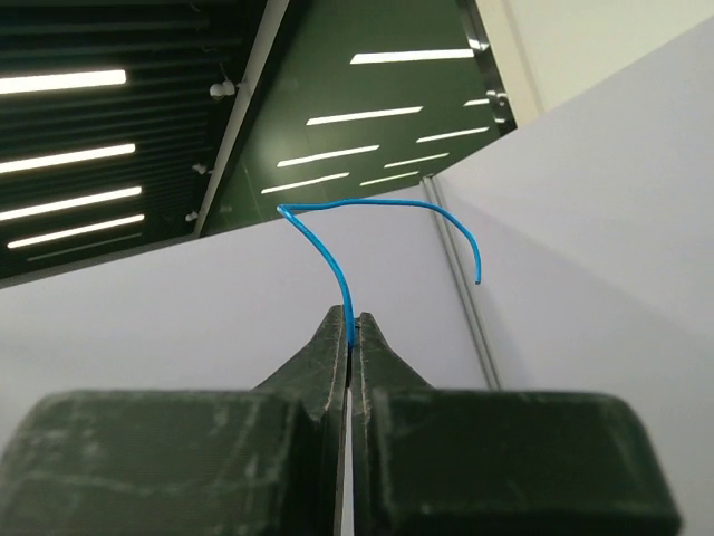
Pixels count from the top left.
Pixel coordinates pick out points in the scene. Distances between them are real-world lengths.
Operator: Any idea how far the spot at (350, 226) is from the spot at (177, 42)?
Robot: approximately 122.3 in
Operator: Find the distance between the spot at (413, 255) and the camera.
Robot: approximately 40.8 in
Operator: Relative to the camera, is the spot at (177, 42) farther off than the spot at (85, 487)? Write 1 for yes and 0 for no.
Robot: 1
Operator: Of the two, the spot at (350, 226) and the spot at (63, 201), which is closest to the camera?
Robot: the spot at (350, 226)
